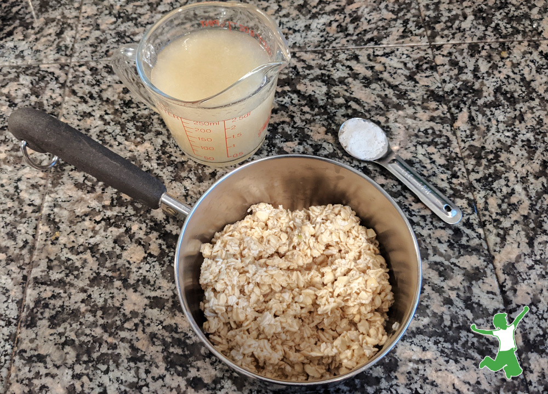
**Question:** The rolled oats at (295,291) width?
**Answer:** Best guess: 5.0 inches.

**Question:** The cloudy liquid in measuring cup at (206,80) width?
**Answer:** Best guess: 3.2 inches.

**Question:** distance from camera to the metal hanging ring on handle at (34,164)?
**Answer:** Roughly 14.2 inches.

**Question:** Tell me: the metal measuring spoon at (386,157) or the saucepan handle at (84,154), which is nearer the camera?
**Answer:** Should be the saucepan handle.

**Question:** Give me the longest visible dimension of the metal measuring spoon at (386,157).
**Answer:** It's 4.8 inches long.

